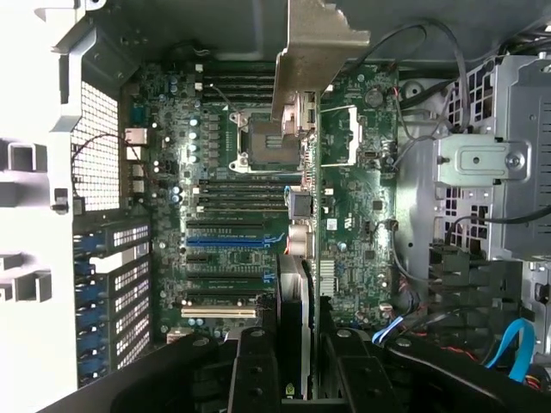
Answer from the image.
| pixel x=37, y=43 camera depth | 40.3cm |
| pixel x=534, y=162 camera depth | 31.7cm |
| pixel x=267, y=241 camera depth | 38.5cm |
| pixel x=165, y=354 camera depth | 9.4cm |
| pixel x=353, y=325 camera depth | 40.2cm |
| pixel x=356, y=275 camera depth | 39.9cm |
